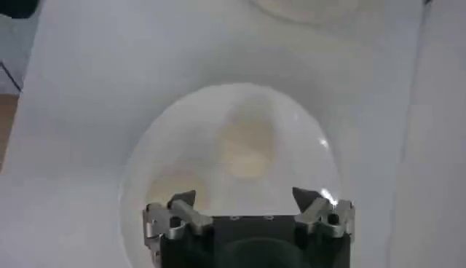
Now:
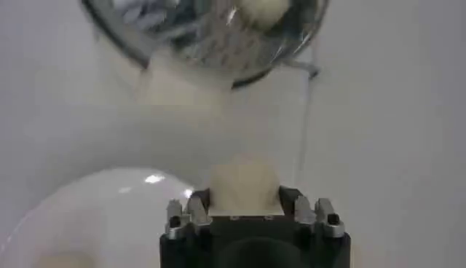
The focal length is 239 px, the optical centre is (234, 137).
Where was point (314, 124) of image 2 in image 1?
[433, 57]
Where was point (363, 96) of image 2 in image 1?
out of view
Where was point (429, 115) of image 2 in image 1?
out of view
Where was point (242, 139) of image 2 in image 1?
[352, 69]
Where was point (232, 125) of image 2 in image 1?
[343, 52]
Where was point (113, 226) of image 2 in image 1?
[227, 151]
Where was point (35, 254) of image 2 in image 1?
[155, 170]
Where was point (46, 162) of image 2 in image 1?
[160, 75]
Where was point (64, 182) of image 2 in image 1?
[177, 98]
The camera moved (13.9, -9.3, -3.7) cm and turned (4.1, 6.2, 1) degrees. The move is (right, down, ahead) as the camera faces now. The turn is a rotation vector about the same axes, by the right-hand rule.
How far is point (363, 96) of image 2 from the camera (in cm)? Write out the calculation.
Same point in image 1: out of view, so can't triangulate
Estimated depth ≈ 43.3 cm
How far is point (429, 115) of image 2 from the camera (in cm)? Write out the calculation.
Same point in image 1: out of view, so can't triangulate
Estimated depth ≈ 33.3 cm
